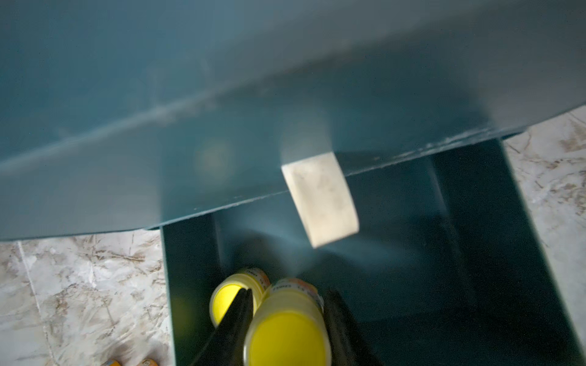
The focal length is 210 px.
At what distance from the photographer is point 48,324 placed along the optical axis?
279 mm

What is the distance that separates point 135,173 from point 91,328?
0.36 metres

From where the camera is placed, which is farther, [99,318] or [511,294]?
[99,318]

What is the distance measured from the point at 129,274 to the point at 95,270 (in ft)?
0.18

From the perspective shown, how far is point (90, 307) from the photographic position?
0.27 meters

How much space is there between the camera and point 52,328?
277 mm

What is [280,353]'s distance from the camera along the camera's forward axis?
6.0 cm

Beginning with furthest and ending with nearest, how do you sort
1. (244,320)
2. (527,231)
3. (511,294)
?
(511,294), (527,231), (244,320)

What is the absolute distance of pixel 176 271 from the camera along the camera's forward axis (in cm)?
12.5

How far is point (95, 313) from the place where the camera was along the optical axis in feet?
0.89

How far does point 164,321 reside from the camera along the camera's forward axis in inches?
9.95

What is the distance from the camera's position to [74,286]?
0.28m

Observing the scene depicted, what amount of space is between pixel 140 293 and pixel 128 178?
0.969 ft

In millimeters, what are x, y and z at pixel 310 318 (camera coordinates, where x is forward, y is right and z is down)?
(64, 7, 40)

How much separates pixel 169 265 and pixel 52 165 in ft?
0.32

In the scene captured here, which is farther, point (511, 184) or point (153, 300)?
point (153, 300)

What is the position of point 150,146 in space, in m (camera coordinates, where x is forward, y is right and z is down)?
(0.041, -0.028, -0.007)

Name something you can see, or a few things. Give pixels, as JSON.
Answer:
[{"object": "yellow paint can", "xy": [287, 340]}]
